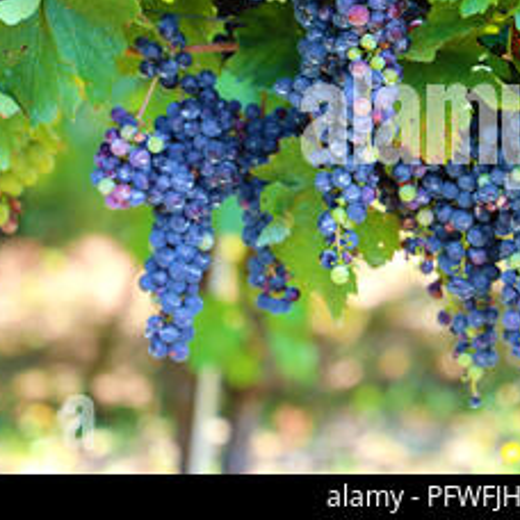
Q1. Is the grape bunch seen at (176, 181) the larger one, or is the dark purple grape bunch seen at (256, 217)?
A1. the grape bunch

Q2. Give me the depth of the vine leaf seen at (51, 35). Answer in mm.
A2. 1094 millimeters

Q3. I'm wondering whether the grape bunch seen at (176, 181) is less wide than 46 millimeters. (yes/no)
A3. no

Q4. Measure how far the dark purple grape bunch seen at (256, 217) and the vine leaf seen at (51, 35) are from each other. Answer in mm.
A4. 195 millimeters

